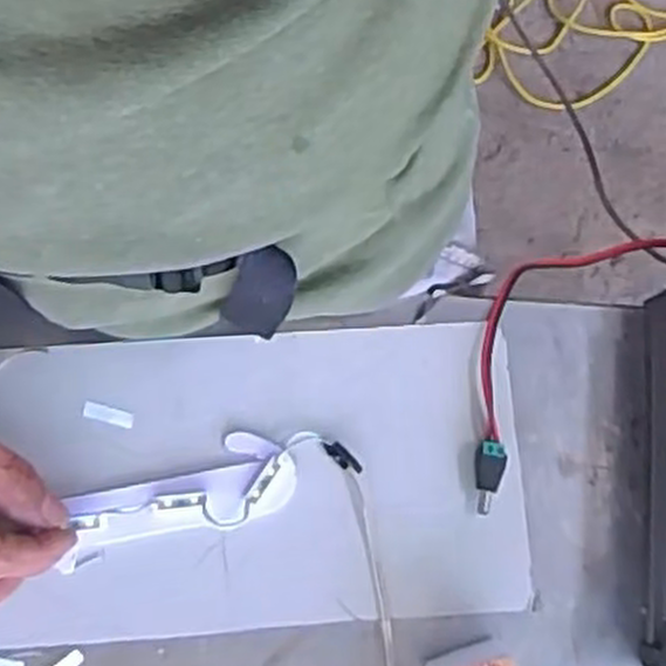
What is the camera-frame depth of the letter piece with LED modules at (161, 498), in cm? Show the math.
Edges: (56, 566), (296, 470)
Actual size parallel to the image plane ~ 12.4 cm
Apparent size = sqrt((296 - 56)**2 + (566 - 470)**2) = 258 px
Focal length ~ 930 px
Distance = focal length * actual size / apparent size = 930 * 12.4 / 258 = 44.7 cm
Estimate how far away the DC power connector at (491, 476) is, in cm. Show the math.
Edges: (487, 438), (487, 515)
Actual size parallel to the image plane ~ 3.7 cm
Apparent size = 515 - 438 = 77 px
Distance = focal length * actual size / apparent size = 930 * 3.7 / 77 = 44.7 cm
